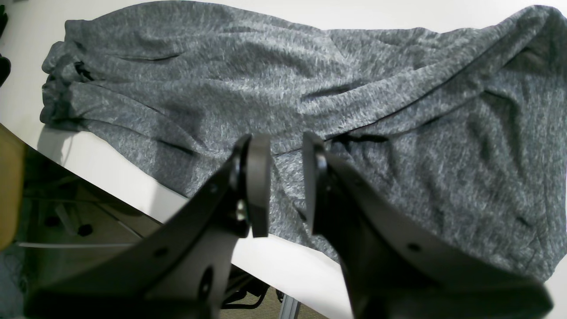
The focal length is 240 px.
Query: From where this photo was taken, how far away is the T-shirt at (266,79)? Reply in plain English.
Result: Around 0.220 meters.
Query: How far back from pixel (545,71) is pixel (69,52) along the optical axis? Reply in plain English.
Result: Something like 0.211 meters.
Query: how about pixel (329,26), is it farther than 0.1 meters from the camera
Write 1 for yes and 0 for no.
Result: 1
